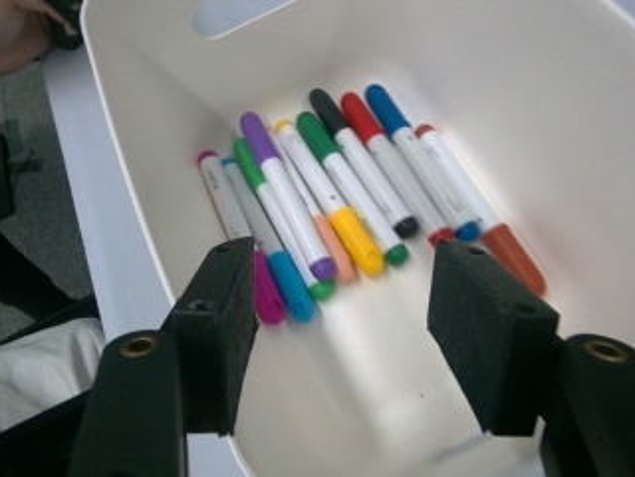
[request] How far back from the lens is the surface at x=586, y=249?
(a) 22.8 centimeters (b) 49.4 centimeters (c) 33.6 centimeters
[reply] (a) 22.8 centimeters
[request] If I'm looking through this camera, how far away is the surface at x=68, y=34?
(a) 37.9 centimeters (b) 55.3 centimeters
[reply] (a) 37.9 centimeters
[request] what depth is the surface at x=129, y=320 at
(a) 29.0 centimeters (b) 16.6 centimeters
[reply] (a) 29.0 centimeters
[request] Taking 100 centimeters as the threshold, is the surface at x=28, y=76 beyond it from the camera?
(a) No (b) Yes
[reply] (b) Yes
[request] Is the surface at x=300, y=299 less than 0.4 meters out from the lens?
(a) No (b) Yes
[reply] (b) Yes
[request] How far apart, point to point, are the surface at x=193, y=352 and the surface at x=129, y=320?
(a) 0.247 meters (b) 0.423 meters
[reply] (a) 0.247 meters
